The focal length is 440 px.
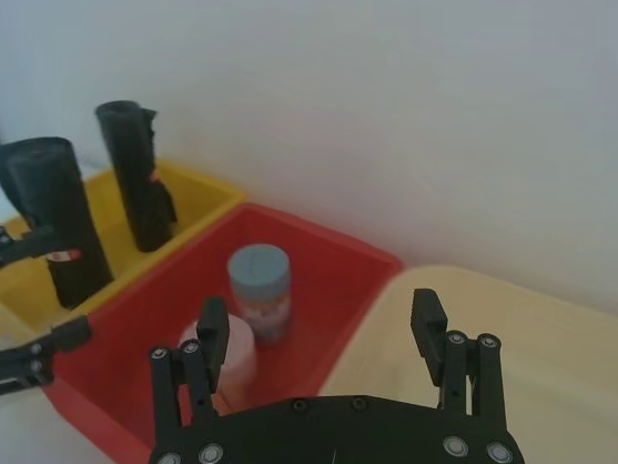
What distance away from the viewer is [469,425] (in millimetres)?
110

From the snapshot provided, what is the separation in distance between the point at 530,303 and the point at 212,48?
1.184 feet

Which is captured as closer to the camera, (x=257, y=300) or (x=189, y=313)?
(x=257, y=300)

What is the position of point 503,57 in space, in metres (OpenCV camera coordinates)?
(0.130, -0.117, 0.290)

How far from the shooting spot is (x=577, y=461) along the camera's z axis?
0.304 m

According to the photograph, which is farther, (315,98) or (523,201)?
(315,98)

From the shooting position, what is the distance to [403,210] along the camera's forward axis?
399 millimetres

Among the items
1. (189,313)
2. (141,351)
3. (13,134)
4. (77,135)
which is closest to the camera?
(141,351)

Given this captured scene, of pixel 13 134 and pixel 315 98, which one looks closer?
pixel 315 98

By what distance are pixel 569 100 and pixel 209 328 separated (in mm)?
270

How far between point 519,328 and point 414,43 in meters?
0.233

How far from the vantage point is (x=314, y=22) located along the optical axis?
348 mm

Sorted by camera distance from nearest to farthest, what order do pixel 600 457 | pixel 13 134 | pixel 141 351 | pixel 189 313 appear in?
pixel 600 457 → pixel 141 351 → pixel 189 313 → pixel 13 134

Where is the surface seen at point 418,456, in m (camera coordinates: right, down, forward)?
(0.025, 0.052, 0.101)

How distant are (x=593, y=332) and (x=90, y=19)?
58.5 centimetres

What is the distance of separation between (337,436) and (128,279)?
0.954 ft

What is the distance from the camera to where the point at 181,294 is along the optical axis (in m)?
0.390

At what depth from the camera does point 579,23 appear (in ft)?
0.849

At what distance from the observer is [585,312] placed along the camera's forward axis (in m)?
0.311

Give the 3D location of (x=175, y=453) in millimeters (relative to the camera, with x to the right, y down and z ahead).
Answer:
(-33, 55, 107)

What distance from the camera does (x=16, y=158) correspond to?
1.042 ft

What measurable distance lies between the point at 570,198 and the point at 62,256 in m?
0.403

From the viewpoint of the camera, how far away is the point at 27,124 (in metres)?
0.716
